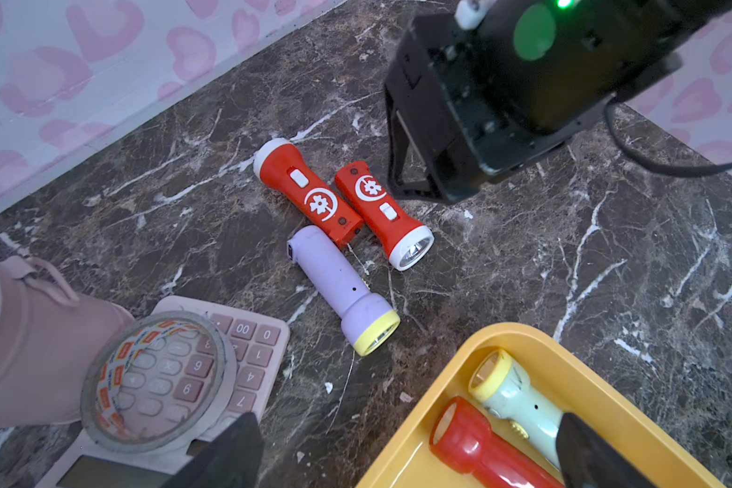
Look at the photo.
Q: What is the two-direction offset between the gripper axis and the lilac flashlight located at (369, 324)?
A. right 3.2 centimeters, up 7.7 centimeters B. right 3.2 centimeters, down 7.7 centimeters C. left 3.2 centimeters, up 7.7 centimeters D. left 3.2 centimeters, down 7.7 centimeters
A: D.
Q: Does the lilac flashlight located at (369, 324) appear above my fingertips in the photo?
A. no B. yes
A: B.
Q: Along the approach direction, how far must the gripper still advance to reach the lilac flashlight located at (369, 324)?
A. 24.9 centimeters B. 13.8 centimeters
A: B.
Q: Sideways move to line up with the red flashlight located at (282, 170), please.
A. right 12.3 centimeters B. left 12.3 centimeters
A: B.
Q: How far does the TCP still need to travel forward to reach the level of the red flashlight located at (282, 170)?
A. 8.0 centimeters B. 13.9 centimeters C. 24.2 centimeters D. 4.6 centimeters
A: C.
